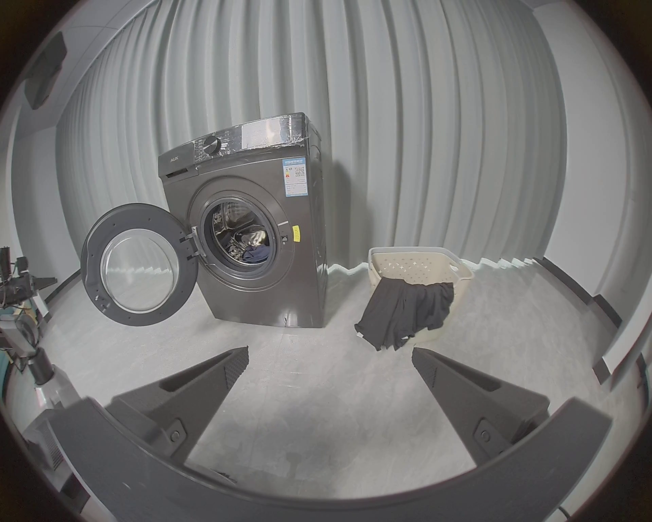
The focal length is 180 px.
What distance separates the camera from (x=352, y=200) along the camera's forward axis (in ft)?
3.30

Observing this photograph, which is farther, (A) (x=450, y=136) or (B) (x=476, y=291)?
(B) (x=476, y=291)

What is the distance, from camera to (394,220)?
1.08m

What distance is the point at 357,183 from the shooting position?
975mm

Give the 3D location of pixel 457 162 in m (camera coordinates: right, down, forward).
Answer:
(0.832, -0.621, 0.875)

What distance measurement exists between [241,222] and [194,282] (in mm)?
405

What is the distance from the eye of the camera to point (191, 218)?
1.886 ft

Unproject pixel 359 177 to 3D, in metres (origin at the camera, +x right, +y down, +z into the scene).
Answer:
(0.191, -0.483, 0.969)

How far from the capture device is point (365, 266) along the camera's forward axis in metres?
1.28

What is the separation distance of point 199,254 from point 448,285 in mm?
965

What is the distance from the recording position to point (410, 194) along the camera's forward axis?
0.99 m

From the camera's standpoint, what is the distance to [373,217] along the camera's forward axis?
3.644 ft

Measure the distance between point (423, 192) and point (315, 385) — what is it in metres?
1.16

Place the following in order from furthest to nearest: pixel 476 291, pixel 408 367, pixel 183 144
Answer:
pixel 476 291 > pixel 408 367 > pixel 183 144

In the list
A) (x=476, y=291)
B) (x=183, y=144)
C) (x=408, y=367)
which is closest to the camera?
(x=183, y=144)

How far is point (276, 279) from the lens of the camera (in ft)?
2.19

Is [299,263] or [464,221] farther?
[464,221]

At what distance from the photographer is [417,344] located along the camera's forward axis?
68.5 centimetres

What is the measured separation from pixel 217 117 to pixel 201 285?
984mm

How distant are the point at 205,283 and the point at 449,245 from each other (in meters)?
1.54

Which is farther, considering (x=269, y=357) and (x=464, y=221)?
(x=464, y=221)

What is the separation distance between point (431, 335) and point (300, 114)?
93.8 cm

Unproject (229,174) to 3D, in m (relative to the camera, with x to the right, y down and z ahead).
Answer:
(-0.309, -0.272, 0.481)
